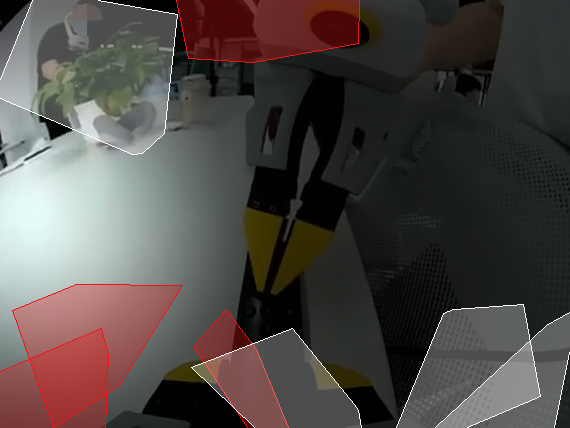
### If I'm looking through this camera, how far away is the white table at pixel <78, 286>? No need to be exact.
About 15 cm

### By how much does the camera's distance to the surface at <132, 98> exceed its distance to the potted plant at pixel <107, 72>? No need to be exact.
About 10 cm

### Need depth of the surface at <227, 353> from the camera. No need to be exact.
About 13 cm

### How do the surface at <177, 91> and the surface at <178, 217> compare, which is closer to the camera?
The surface at <178, 217>

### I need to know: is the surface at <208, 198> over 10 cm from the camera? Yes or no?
Yes

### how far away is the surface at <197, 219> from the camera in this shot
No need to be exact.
About 24 cm

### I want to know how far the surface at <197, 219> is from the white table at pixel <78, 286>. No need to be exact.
About 14 cm

